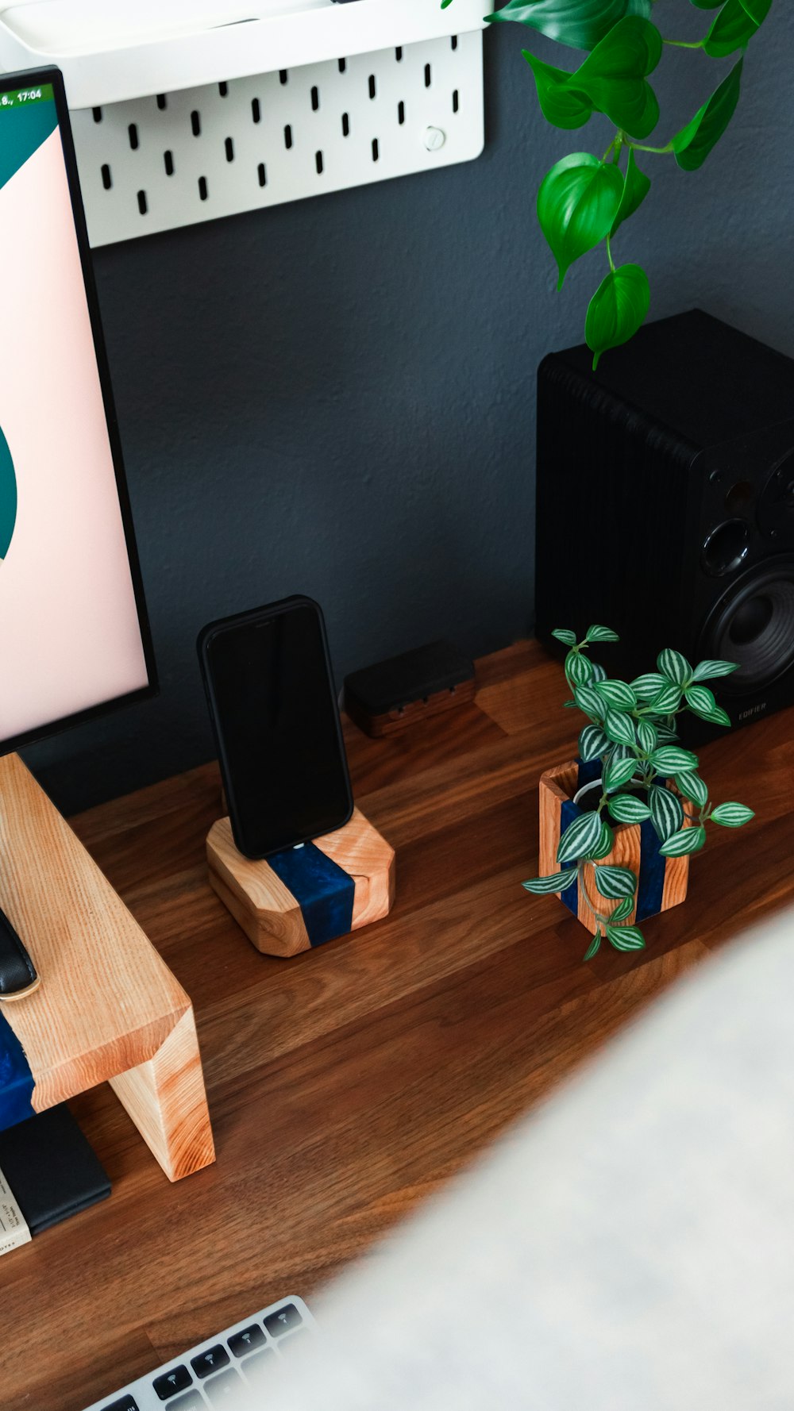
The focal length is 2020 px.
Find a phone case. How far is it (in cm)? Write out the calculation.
Location: (219, 732)
Edge pixels: (253, 609), (275, 851)
Span in pixels = √((275 - 253)² + (851 - 609)²) = 243 px
True span ≈ 13.5 cm
Depth = focal length × true span / span in pixels = 2020 × 13.5 / 243 = 112.2 cm
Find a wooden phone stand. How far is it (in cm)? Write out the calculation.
Location: (304, 886)
Edge pixels: (217, 893), (393, 878)
Span in pixels = √((393 - 217)² + (893 - 878)²) = 177 px
True span ≈ 10.1 cm
Depth = focal length × true span / span in pixels = 2020 × 10.1 / 177 = 115.3 cm
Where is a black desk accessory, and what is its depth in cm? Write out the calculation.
Location: (409, 687)
Edge pixels: (346, 710), (473, 665)
Span in pixels = √((473 - 346)² + (710 - 665)²) = 135 px
True span ≈ 8.9 cm
Depth = focal length × true span / span in pixels = 2020 × 8.9 / 135 = 133.2 cm
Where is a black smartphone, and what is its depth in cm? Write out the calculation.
Location: (277, 724)
Edge pixels: (260, 609), (291, 845)
Span in pixels = √((291 - 260)² + (845 - 609)²) = 238 px
True span ≈ 13.6 cm
Depth = focal length × true span / span in pixels = 2020 × 13.6 / 238 = 115.4 cm
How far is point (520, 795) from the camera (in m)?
1.271
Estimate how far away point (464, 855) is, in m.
1.228
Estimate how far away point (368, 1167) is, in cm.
105.4
